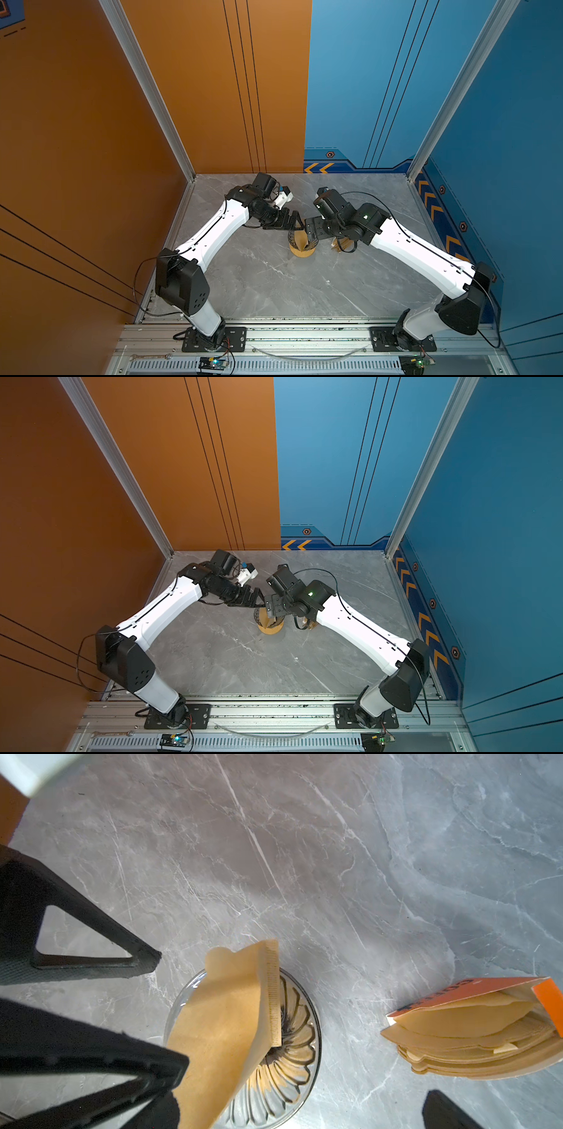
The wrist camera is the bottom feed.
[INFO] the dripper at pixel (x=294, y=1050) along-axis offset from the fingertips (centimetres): 6.5
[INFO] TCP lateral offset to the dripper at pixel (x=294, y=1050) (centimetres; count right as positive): -0.4
